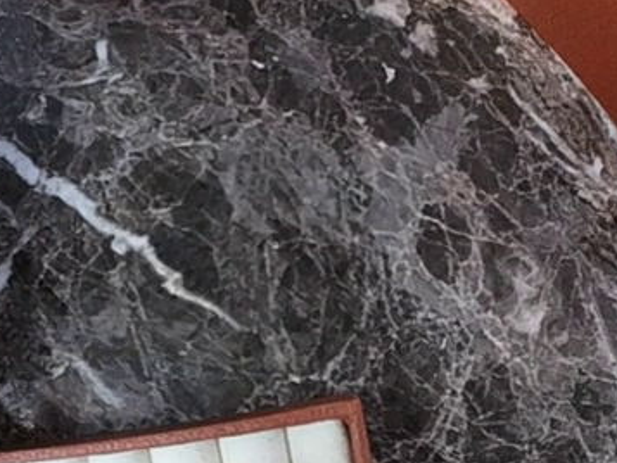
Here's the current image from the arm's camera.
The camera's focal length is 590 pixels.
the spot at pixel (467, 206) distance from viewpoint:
14.8 cm.
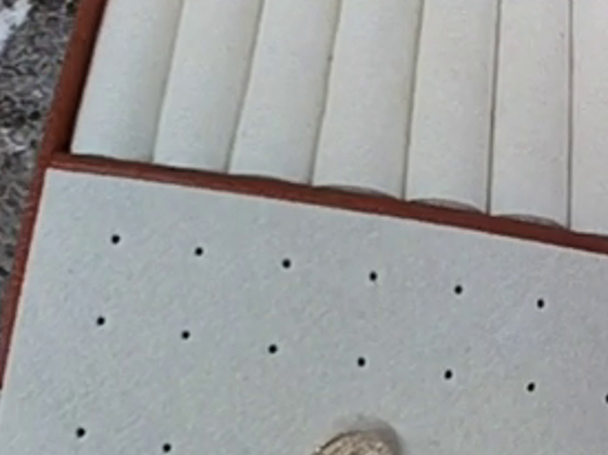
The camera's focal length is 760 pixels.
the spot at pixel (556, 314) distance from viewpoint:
12.3 cm.
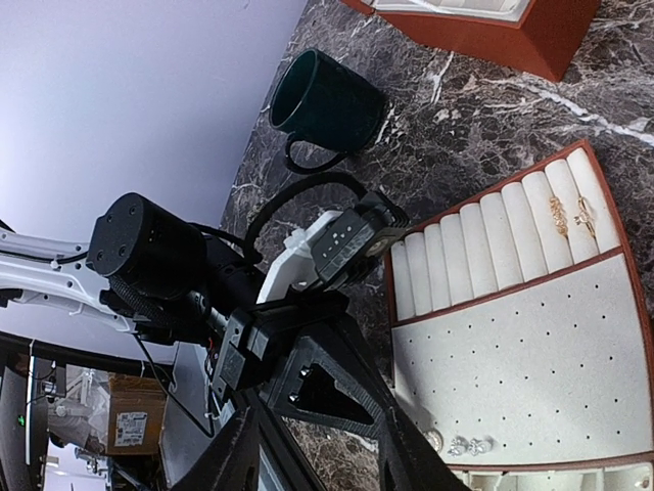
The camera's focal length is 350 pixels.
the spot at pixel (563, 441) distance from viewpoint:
11.3 cm.
